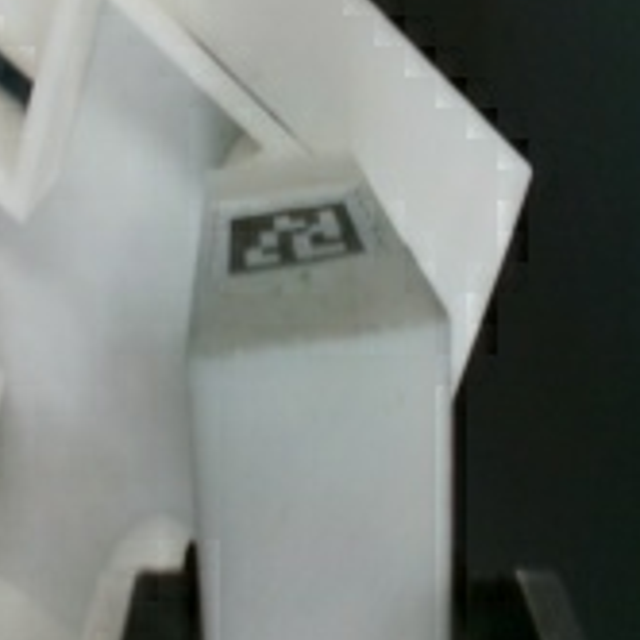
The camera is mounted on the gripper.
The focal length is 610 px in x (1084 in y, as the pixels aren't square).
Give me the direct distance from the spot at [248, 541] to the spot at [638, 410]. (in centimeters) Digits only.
15.0
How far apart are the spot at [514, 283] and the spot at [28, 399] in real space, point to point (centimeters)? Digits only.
13.2
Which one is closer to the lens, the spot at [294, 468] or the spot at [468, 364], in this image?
spot at [294, 468]
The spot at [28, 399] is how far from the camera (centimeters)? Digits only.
15.8
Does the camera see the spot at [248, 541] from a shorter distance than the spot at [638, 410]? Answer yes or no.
yes
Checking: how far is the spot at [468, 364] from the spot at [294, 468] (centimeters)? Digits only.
11.3
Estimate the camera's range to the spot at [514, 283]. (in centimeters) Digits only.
17.0
